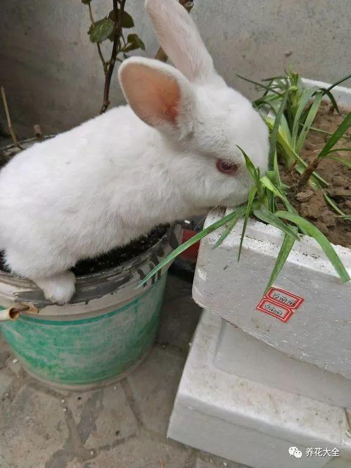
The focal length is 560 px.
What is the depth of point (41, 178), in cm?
68.9
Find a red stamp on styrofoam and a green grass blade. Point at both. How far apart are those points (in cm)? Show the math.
Red stamp on styrofoam: at (279, 304), depth ≈ 62.6 cm
Green grass blade: at (188, 245), depth ≈ 60.9 cm
Difference in the image plane ≈ 12.1 cm
Depth difference = 62.6 − 60.9 = 1.7 cm
Straight-line distance = √(difference in the image plane² + depth difference²) = √(12.1² + 1.7²) = 12.2 cm
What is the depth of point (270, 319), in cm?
65.0
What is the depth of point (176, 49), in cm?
65.9
